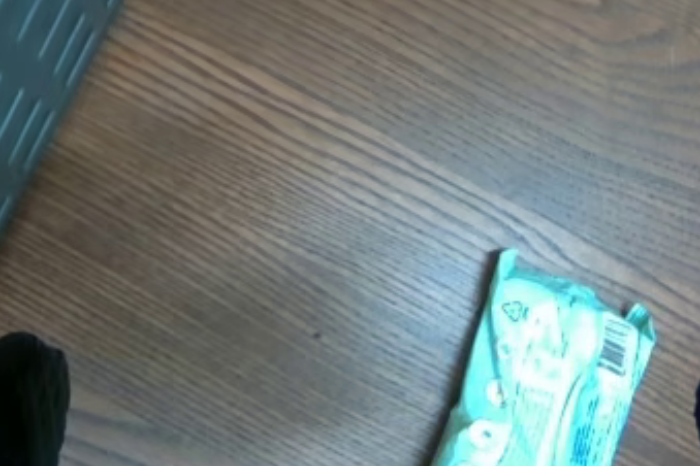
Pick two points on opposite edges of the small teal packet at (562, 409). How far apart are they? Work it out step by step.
Physical span ~ 7.3 cm
Endpoints: (464, 377), (623, 430)
Span in the image = sqrt((623 - 464)**2 + (430 - 377)**2) = 168 px
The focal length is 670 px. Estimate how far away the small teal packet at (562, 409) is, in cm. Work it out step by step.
Depth = focal length * physical span / span in the image = 670 * 7.3 / 168 = 29.1 cm
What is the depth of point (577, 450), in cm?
28.4
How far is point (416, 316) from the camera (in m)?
0.313
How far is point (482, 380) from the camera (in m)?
0.291
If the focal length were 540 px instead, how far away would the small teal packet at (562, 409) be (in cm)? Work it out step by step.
Depth = focal length * physical span / span in the image = 540 * 7.3 / 168 = 23.5 cm
